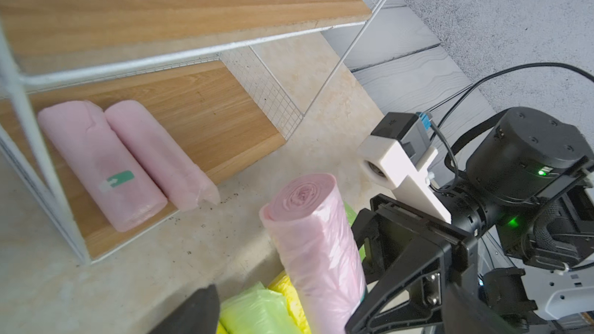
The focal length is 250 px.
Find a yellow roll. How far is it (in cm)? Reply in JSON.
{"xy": [282, 285], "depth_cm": 29.3}
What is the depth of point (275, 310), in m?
0.264
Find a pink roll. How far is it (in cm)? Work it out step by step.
Position in the image: (127, 195)
Edges: (60, 103), (145, 220)
Apparent span = √((145 − 60)² + (220 − 103)²) = 145 px
Actual span ≈ 13.5 cm
Depth = focal length × actual span / apparent span = 250 × 13.5 / 145 = 23.3 cm
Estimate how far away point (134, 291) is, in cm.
25.2
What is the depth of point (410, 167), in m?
0.169
